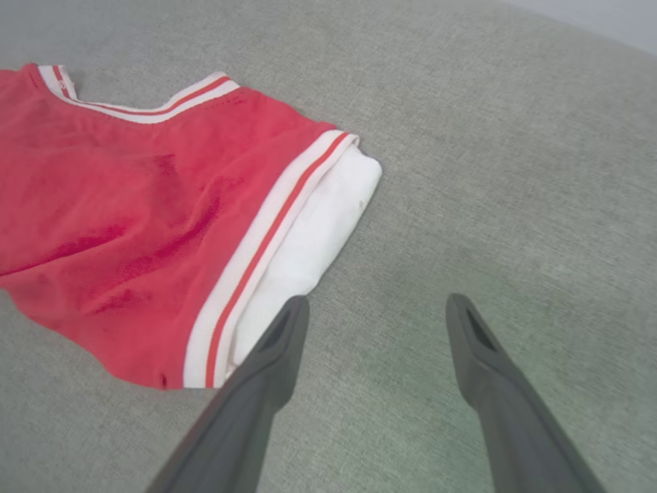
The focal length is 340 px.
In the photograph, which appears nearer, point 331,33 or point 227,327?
point 227,327

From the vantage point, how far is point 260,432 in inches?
2.76

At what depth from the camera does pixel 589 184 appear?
0.168 metres

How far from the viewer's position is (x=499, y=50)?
208 mm

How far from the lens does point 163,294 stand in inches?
6.83

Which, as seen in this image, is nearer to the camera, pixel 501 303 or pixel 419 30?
pixel 501 303

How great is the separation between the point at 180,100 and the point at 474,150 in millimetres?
190

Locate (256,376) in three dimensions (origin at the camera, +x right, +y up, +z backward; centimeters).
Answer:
(-1.6, -2.9, -7.6)

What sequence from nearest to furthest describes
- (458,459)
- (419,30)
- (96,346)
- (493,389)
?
(493,389) → (458,459) → (96,346) → (419,30)

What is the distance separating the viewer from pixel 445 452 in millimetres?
149

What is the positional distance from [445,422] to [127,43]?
35.0 centimetres

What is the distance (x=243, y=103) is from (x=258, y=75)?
0.040m

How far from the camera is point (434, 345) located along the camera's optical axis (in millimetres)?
161

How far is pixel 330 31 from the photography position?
0.241 metres

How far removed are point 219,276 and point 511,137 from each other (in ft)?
0.582

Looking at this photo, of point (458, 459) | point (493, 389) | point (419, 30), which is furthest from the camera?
point (419, 30)

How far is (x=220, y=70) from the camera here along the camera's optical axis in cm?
24.9

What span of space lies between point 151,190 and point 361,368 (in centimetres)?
13.9

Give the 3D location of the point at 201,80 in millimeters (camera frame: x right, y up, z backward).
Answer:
(-89, 118, -249)

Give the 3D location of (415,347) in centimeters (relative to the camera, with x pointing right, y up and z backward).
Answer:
(4.3, -5.0, -16.4)

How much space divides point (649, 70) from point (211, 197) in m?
0.276

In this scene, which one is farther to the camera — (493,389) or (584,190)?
(584,190)

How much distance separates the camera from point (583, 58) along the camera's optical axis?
195 millimetres
